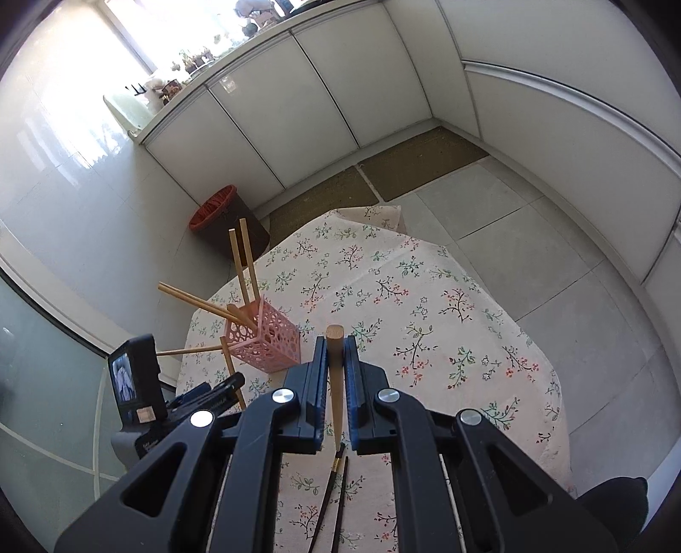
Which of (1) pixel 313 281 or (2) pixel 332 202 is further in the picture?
(2) pixel 332 202

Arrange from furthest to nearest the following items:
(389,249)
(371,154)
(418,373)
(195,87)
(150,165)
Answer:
(371,154) > (150,165) > (195,87) > (389,249) > (418,373)

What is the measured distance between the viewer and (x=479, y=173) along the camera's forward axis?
0.80 metres

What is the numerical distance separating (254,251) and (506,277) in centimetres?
96.4

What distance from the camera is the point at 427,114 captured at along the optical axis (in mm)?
1006

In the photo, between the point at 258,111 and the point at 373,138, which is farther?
the point at 373,138

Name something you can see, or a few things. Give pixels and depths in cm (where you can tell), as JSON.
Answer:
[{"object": "wooden chopstick", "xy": [336, 370]}, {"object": "holder", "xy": [264, 335], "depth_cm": 34.0}]

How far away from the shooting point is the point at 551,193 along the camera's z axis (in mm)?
557

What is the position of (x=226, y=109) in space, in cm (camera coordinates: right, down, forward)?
(-45.3, -70.9, 83.9)

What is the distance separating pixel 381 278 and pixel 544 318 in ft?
1.37

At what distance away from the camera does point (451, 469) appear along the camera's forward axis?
53 millimetres

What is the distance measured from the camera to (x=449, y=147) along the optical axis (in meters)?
0.95

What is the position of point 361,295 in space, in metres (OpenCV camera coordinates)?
(0.039, 0.021, 0.412)

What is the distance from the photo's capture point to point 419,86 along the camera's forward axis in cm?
89.3

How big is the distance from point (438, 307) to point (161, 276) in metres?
0.86

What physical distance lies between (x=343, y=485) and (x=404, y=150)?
1229 mm

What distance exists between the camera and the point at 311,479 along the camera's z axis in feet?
0.89

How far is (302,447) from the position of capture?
0.201 ft
